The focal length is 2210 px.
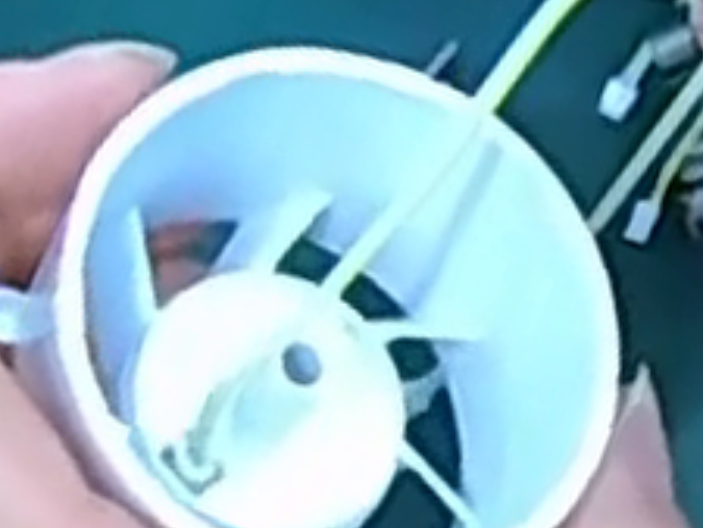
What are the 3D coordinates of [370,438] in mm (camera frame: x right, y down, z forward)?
(2, 17, 213)

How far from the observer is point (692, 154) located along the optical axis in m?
0.29

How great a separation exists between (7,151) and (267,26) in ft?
0.43

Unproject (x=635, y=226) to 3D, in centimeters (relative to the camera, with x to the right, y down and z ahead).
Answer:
(3.8, -0.5, 29.5)

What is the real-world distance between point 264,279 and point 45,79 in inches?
1.46

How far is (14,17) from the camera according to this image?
310mm

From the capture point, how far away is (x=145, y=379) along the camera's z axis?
0.21m

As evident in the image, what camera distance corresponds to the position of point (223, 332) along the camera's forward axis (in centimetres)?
21.0

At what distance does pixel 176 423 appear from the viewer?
205 millimetres

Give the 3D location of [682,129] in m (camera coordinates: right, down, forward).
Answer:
(0.044, -0.018, 0.292)

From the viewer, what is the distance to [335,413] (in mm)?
212

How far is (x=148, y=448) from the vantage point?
0.669ft

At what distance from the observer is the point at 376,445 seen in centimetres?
21.3

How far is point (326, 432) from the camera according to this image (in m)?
0.21
